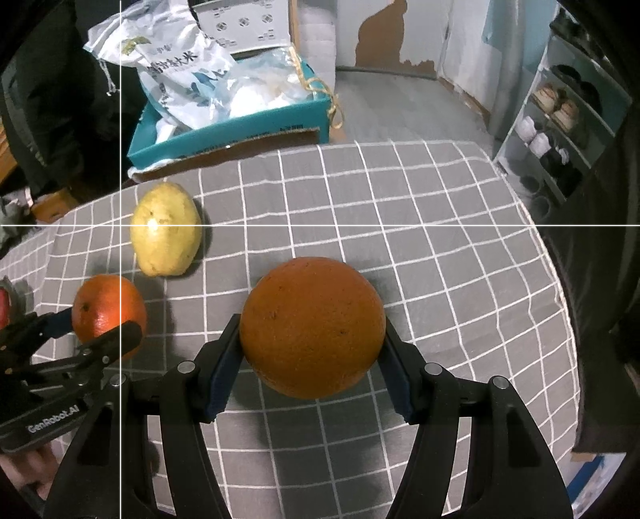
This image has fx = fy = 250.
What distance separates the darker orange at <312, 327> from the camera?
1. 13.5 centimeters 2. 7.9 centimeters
2

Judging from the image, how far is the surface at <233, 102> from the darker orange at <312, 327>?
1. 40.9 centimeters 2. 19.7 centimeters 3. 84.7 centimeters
1

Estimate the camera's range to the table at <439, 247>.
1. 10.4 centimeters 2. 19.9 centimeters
2

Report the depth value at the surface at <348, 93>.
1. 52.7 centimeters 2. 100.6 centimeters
2

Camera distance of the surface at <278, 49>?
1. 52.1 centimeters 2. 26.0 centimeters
2

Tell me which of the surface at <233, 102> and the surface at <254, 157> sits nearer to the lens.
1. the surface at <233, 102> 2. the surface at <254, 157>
2

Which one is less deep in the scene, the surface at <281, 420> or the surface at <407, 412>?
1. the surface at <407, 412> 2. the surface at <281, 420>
1

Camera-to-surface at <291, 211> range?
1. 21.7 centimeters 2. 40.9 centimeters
1

